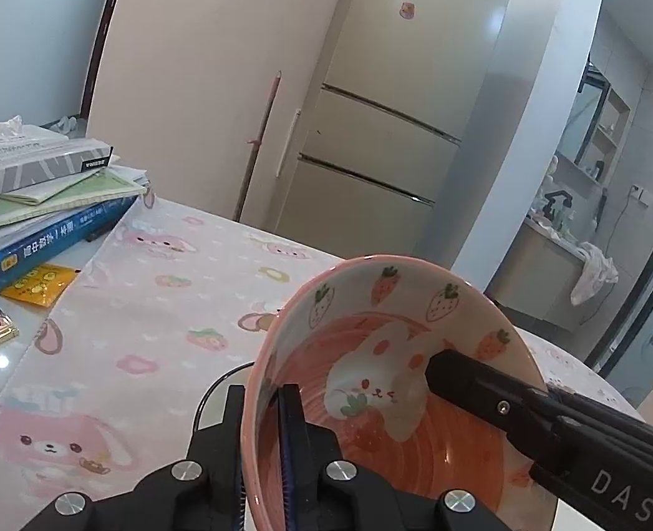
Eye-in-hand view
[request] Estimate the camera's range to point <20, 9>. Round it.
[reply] About 5 feet.
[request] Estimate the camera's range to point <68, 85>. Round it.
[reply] About 9 feet.
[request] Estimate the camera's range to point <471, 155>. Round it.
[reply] About 5 feet.
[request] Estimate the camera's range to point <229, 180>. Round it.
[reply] About 5 feet.
